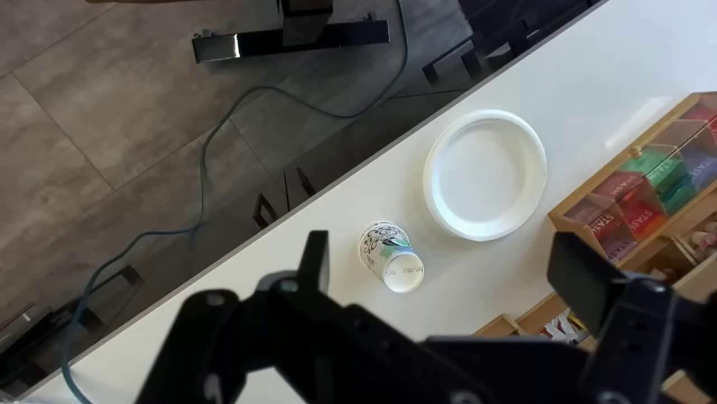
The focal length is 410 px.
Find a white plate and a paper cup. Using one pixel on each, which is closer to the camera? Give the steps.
White plate: at (486, 169), depth ≈ 71.2 cm
Paper cup: at (387, 253), depth ≈ 60.0 cm
Compare the depths: 60.0 < 71.2
Closer to the camera: paper cup
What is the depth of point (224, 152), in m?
1.505
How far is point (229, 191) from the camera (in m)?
1.536
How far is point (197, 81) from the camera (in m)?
1.437
